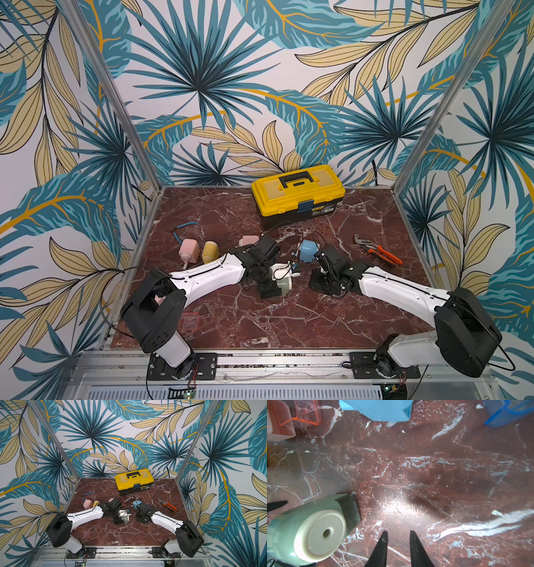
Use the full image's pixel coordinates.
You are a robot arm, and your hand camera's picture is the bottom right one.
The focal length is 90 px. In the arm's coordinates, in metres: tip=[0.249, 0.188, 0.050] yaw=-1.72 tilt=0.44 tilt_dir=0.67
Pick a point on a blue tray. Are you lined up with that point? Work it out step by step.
Blue tray: at (505, 413)
Going straight down, the gripper lands at: (408, 515)
Gap right in the image ≈ 0.075 m
Gap up in the image ≈ 0.100 m
Image right, in the arm's axes = (cos(yaw), sin(yaw)) = (cos(-1.72), sin(-1.72)) = (-0.149, -0.989)
Image up, in the arm's axes = (-sin(yaw), cos(yaw)) = (0.989, -0.149)
Move = gap right × image right + gap up × image up = 0.075 × (-0.149, -0.989) + 0.100 × (0.989, -0.149) = (0.088, -0.089) m
Target = tip + move = (0.249, 0.188) + (0.088, -0.089) = (0.337, 0.099) m
Length of the move = √(0.088² + (-0.089)²) = 0.125 m
Lined up (within 0.02 m)? 0.125 ≥ 0.02, so no
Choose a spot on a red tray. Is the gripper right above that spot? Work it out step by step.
Red tray: at (304, 413)
Going straight down, the gripper lands at: (408, 515)
Gap right in the image ≈ -0.186 m
Gap up in the image ≈ 0.147 m
Image right, in the arm's axes = (cos(yaw), sin(yaw)) = (cos(-1.72), sin(-1.72)) = (-0.149, -0.989)
Image up, in the arm's axes = (-sin(yaw), cos(yaw)) = (0.989, -0.149)
Move = gap right × image right + gap up × image up = -0.186 × (-0.149, -0.989) + 0.147 × (0.989, -0.149) = (0.173, 0.162) m
Target = tip + move = (0.249, 0.188) + (0.173, 0.162) = (0.422, 0.350) m
Length of the move = √(0.173² + 0.162²) = 0.237 m
Lined up (within 0.02 m)? 0.237 ≥ 0.02, so no
